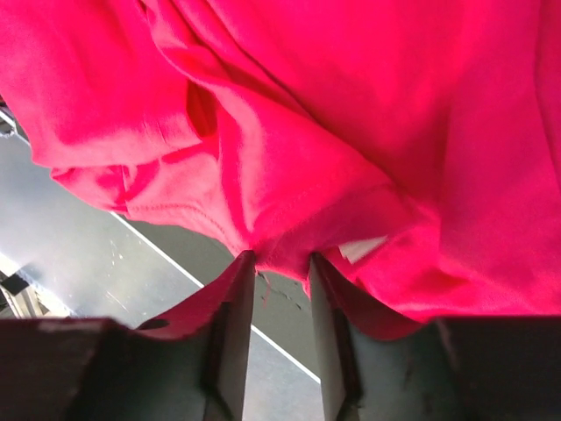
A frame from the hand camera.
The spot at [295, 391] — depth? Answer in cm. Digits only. 28.0
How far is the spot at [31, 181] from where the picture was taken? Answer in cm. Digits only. 29.0
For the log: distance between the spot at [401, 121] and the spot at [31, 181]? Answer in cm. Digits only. 30.9
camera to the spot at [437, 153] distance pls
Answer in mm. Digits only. 117
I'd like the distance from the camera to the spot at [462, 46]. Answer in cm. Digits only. 9.5
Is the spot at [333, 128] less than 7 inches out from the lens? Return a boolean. True
